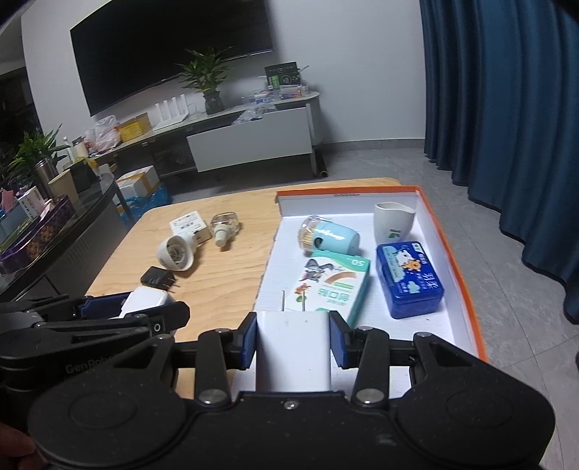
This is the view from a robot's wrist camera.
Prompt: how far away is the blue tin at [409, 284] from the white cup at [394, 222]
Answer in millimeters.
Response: I get 89 mm.

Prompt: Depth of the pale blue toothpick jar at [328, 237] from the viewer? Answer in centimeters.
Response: I'd estimate 32.4 cm.

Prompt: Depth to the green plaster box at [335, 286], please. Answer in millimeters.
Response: That's 274 mm.

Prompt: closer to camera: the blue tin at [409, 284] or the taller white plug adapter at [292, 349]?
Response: The nearer one is the taller white plug adapter.

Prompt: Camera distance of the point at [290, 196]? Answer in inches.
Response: 16.8 in.

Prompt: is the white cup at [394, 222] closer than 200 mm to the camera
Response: no

